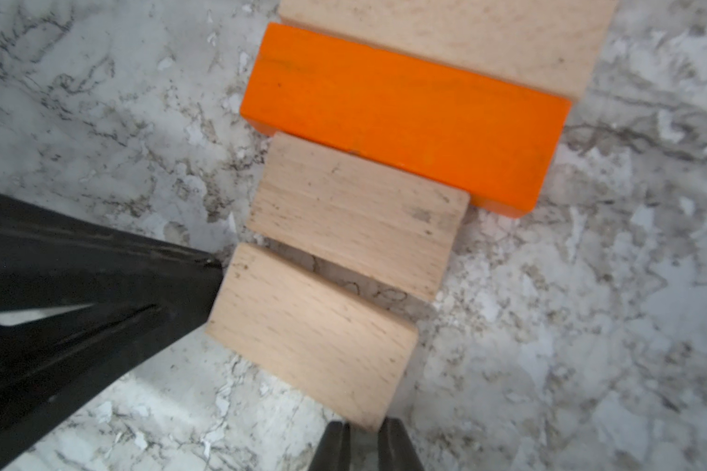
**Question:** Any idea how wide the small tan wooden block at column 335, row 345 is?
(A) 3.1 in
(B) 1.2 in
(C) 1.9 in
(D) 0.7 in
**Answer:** B

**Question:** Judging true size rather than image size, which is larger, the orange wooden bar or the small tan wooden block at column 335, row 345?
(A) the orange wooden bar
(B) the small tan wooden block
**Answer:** A

